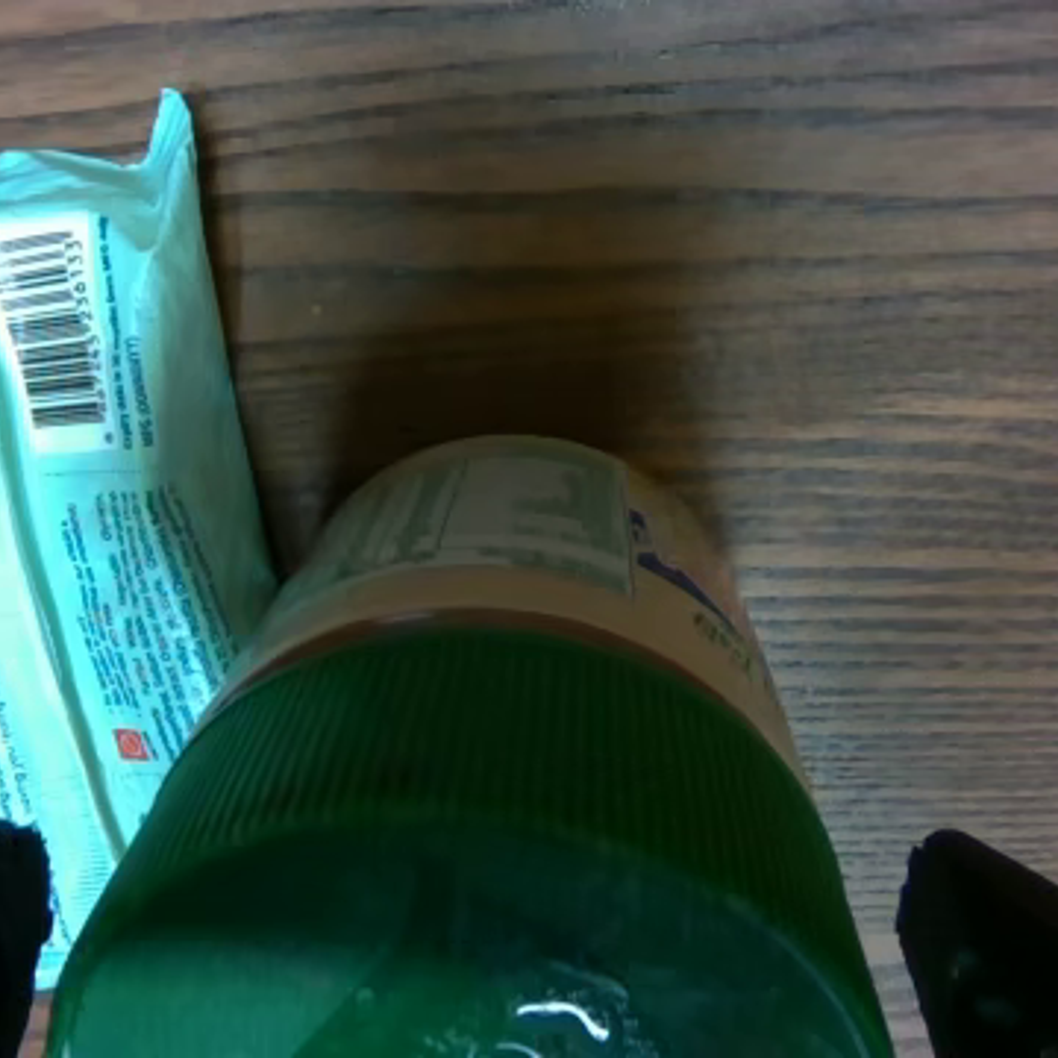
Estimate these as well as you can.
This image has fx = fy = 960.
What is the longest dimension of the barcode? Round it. The longest side of the barcode is approximately 2 centimetres.
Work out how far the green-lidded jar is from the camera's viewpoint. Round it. Relative to the camera, the green-lidded jar sits at a depth of 6 centimetres.
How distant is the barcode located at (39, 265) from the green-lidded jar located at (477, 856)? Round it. The distance from the green-lidded jar located at (477, 856) to the barcode located at (39, 265) is 10 centimetres.
